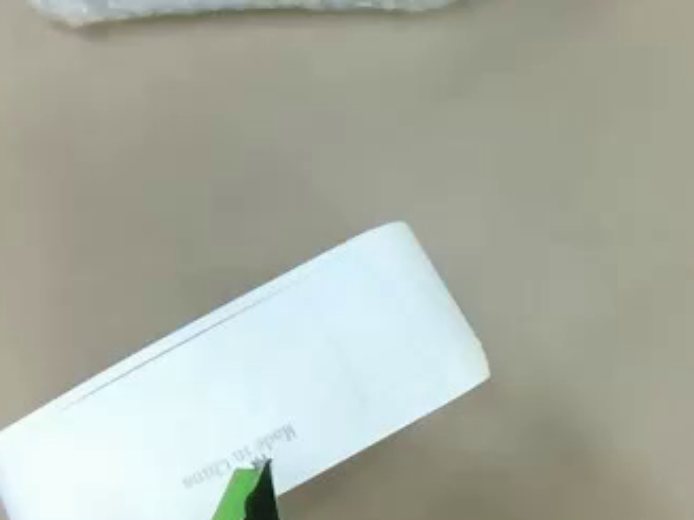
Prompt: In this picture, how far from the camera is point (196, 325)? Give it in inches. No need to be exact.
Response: 7 inches

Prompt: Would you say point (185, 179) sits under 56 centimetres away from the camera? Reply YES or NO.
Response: YES

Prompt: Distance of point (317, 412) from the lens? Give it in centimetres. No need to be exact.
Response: 18 centimetres

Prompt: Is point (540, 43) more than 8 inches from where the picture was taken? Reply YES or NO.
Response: YES

